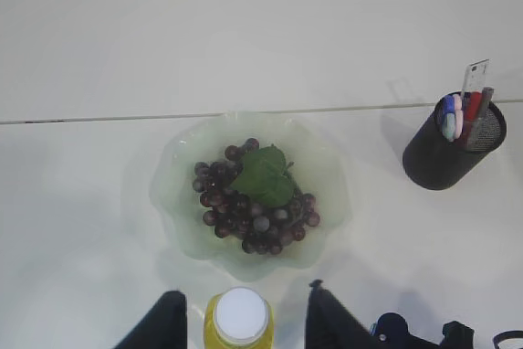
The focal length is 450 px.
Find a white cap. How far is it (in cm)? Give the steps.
Pixel: (239, 315)
Edge pixels: (228, 342), (253, 291)
Span in pixels = √((253 − 228)² + (342 − 291)²) = 57 px
Actual span ≈ 4.0 cm
Depth = focal length × actual span / span in pixels = 450 × 4.0 / 57 = 31.6 cm
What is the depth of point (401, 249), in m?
0.564
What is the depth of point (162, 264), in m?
0.549
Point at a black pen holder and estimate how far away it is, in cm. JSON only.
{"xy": [452, 147], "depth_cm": 51.1}
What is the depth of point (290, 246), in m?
0.537
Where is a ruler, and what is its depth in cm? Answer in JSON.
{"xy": [476, 74], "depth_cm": 50.8}
